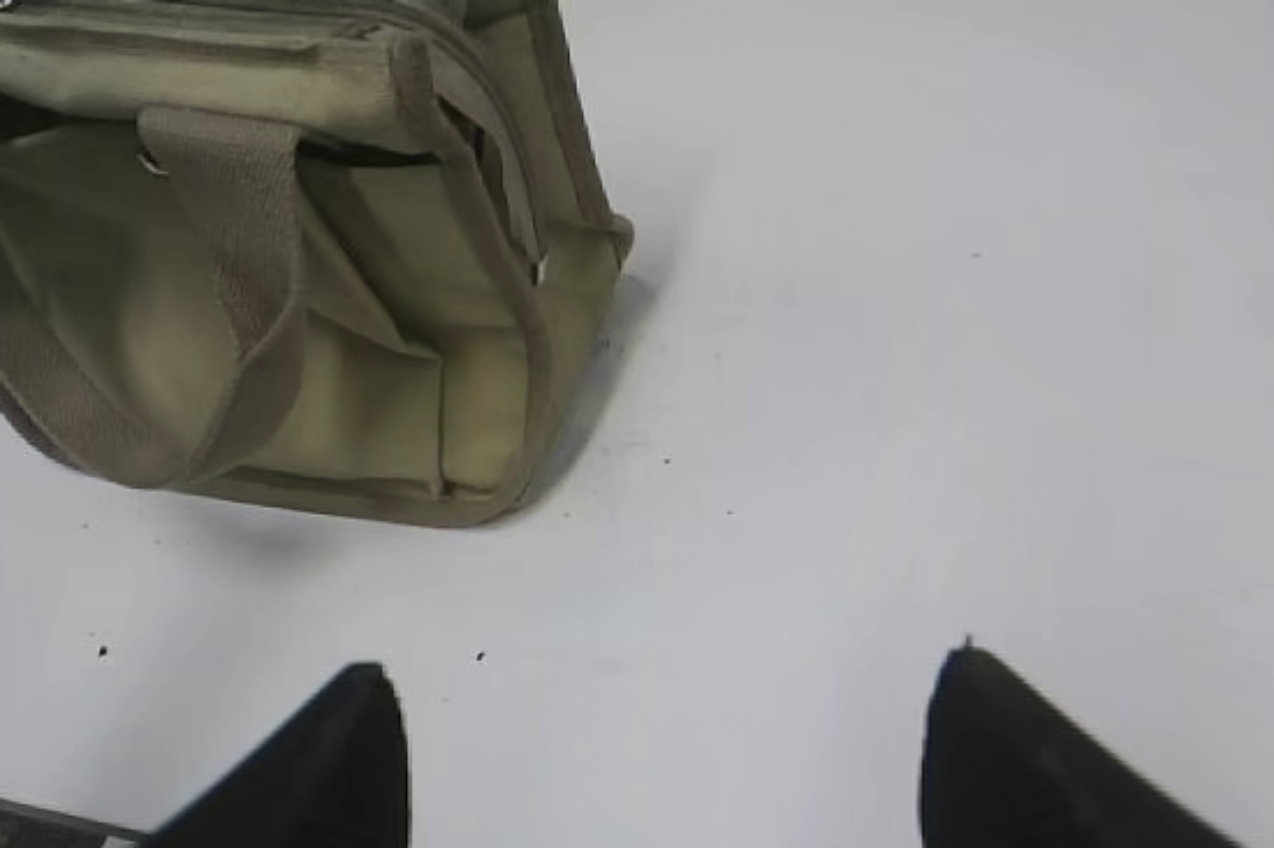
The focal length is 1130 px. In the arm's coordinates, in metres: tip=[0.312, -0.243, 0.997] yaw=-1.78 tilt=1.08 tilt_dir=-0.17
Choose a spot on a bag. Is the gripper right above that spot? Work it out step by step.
Bag: pixel (281, 253)
Spot straight below the gripper: below the image
Error right in the image: about -0.112 m
Error up in the image: about 0.206 m
Image right, in the arm's axes = (cos(yaw), sin(yaw)) = (cos(-1.78), sin(-1.78)) = (-0.208, -0.978)
Image up, in the arm's axes = (-sin(yaw), cos(yaw)) = (0.978, -0.208)
Move = error right * image right + error up * image up = -0.112 * (-0.208, -0.978) + 0.206 * (0.978, -0.208) = (0.225, 0.067) m
New position = tip + move = (0.312, -0.243) + (0.225, 0.067) = (0.537, -0.176) m
Distance to move = sqrt(0.225^2 + 0.067^2) = 0.235 m
Lined up (within 0.02 m)? 0.235 >= 0.02, so no
